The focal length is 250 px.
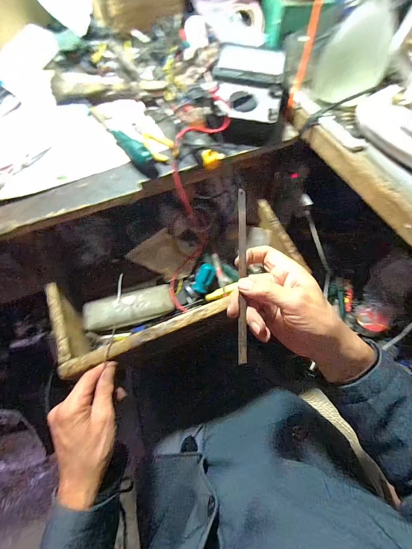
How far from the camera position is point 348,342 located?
0.258m

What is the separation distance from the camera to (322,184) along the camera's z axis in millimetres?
649

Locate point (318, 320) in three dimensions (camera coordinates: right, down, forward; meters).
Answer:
(0.110, 0.045, 0.249)

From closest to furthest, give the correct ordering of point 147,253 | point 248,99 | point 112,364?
point 112,364 → point 248,99 → point 147,253

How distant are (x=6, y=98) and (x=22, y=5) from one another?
0.216 m

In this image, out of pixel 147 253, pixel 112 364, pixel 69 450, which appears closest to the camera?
pixel 69 450

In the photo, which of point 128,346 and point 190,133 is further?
point 190,133

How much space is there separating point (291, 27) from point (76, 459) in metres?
0.728

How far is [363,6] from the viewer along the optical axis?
1.157ft

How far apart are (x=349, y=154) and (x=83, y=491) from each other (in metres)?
0.559

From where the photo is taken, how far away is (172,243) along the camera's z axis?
0.506 m

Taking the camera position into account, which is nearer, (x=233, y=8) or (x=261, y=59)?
(x=261, y=59)

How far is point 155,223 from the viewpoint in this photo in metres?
0.491

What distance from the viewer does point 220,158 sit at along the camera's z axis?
373 mm

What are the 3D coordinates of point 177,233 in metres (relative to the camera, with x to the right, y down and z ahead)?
(-0.058, -0.082, 0.508)

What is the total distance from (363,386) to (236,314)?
15.7 centimetres

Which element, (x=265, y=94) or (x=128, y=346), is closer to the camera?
(x=128, y=346)

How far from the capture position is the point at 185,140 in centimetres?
39.9

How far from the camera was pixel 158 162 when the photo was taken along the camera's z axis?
37.5cm

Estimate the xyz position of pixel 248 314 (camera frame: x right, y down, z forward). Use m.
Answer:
(0.046, 0.043, 0.277)

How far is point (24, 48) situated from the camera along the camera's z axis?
466 millimetres

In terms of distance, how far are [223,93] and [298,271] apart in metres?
0.308

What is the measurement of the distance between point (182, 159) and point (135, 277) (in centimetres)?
22.0
